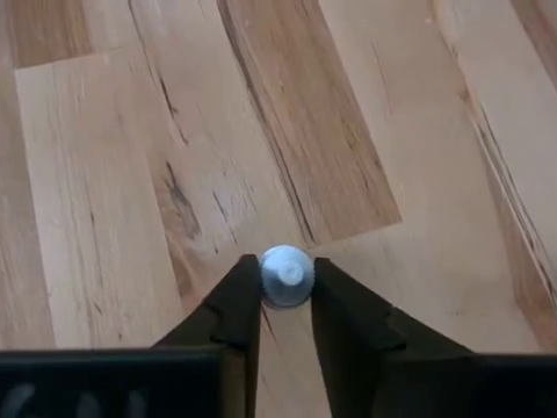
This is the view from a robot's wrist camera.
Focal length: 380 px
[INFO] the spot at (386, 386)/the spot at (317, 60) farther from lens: the spot at (317, 60)
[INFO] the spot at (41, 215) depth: 13.4cm
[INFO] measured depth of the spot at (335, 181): 14.8cm
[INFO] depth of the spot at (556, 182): 15.7cm
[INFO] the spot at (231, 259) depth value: 13.7cm
